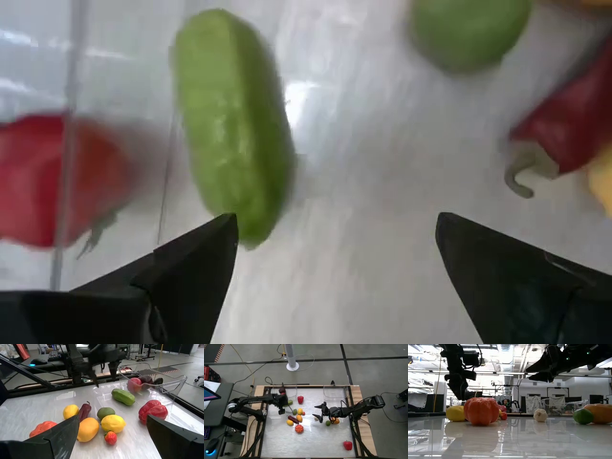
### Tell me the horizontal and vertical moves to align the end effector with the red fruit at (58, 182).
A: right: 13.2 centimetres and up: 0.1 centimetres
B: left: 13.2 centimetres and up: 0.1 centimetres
B

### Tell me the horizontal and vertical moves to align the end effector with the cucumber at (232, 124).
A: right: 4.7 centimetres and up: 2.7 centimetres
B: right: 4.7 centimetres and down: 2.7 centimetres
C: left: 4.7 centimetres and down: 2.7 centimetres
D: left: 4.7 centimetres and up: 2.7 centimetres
D

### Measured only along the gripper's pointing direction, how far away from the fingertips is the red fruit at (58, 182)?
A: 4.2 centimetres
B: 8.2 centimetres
A

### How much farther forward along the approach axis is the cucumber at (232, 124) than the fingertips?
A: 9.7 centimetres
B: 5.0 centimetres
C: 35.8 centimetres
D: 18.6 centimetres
B

